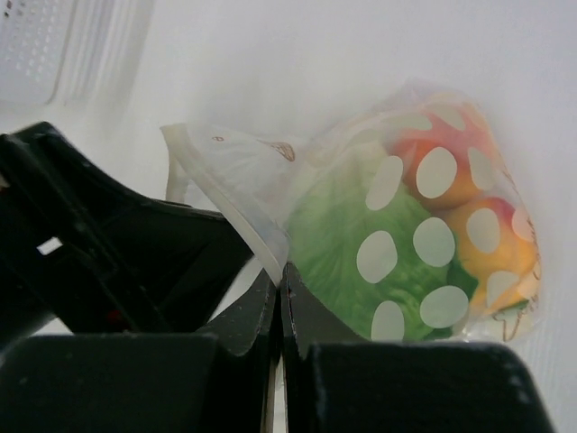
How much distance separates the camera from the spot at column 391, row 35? The distance from the camera to the spot at column 391, row 35 comes out to 33.0 cm.
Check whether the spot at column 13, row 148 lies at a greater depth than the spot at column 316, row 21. No.
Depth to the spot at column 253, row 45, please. From the lens, the spot at column 253, row 45 is about 35.2 cm away.
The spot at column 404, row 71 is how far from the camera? The spot at column 404, row 71 has a depth from the camera of 32.5 cm.
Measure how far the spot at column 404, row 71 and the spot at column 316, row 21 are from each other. The segment joining the spot at column 404, row 71 and the spot at column 316, row 21 has a length of 9.9 cm.
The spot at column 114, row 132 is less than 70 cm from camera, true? Yes.
